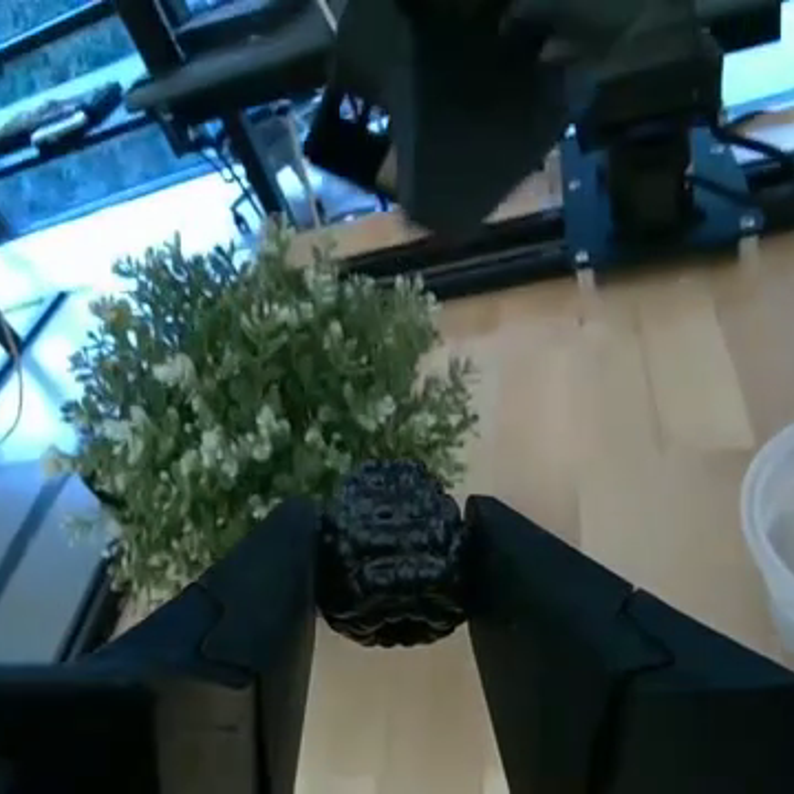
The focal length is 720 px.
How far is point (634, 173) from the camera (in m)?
0.484
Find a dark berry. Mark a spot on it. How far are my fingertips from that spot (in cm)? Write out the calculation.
Where the fingertips would meet: at (394, 529), depth ≈ 11.0 cm
Dark berry: at (389, 578), depth ≈ 9.3 cm
Ahead = object depth - fingertip depth = 9.3 - 11.0 = -1.7 cm
Right of the fingertips ≈ -0.2 cm
Down from the fingertips ≈ 0.4 cm
Straight-line distance = √(ahead² + right² + down²) = √((-1.7)² + (-0.2)² + 0.4²) = 1.8 cm
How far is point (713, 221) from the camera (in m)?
0.482
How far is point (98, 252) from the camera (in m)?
3.299
